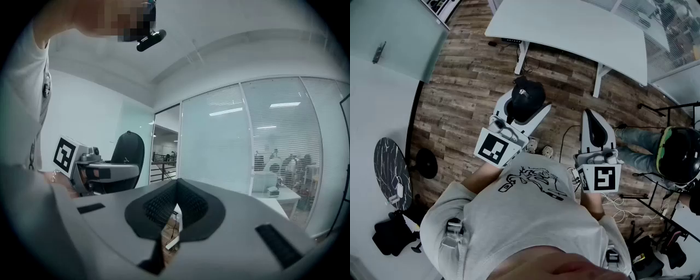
From where this photo was taken, how far away is the spot at (211, 154)?

3.6 ft.

Depth-wise, how much farther is the spot at (138, 131) than the spot at (224, 146)?

2.7 ft.

Can you tell if the spot at (211, 139) is closer to the camera than the spot at (155, 167)? Return a boolean.

True

Estimate depth: the spot at (117, 77).

5.0 ft.

Tell me how far into the scene the spot at (166, 98) sits, measured from the camera.

6.4 ft.

Estimate the distance that separates the spot at (138, 131) and the spot at (117, 77).

4.9 ft.

I need the actual distance from the spot at (211, 139) to the spot at (166, 98), not the on-screen one.

5.0 ft.

